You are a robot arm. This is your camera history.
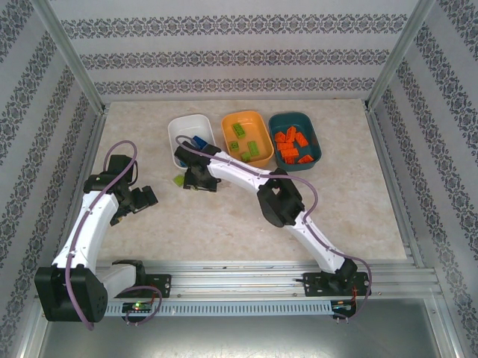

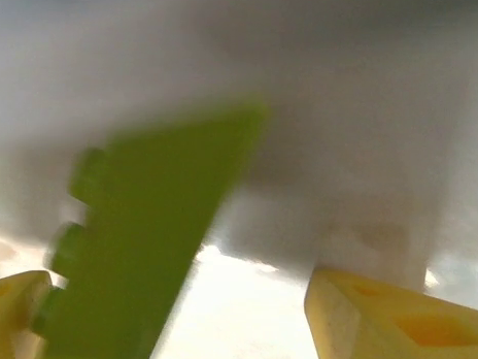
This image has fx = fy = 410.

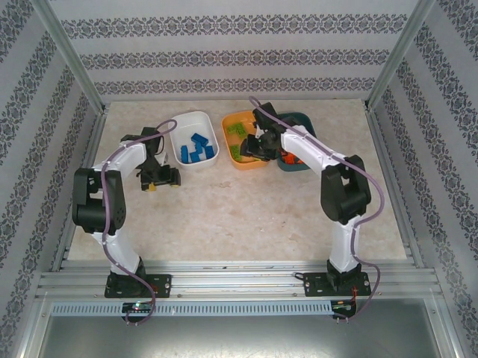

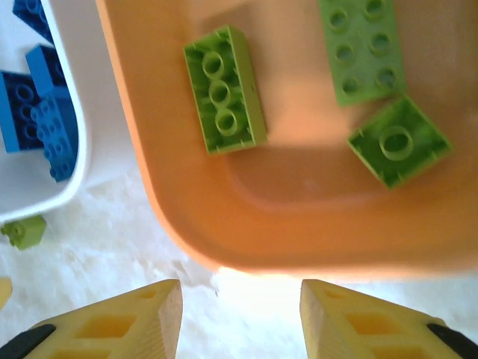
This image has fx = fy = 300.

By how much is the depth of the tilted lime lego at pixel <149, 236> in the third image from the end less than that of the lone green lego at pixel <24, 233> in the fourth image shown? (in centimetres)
20.2 centimetres
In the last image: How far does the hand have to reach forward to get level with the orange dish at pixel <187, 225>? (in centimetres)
5.1 centimetres
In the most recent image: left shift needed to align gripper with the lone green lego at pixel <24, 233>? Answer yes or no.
yes
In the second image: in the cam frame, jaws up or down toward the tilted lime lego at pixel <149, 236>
up
